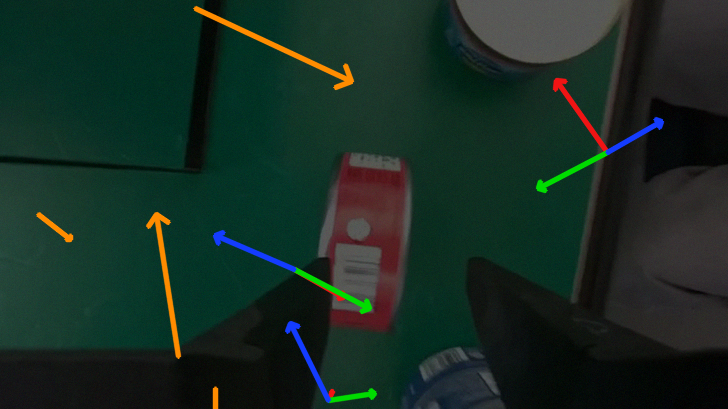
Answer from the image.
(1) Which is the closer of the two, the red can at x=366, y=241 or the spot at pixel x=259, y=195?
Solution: the red can at x=366, y=241
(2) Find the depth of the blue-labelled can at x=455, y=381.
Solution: ~19.5 centimeters
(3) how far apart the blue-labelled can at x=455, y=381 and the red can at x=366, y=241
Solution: ~10.8 centimeters
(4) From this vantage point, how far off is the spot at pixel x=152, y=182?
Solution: ~21.7 centimeters
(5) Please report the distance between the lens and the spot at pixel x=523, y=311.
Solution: ~7.2 centimeters
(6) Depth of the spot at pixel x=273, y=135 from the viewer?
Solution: ~21.8 centimeters
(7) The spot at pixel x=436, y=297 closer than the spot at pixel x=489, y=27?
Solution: no
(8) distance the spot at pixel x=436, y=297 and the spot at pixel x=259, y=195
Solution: ~12.4 centimeters
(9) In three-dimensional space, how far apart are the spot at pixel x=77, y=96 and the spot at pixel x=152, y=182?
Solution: ~6.5 centimeters
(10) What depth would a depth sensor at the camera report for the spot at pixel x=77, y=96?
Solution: ~21.2 centimeters
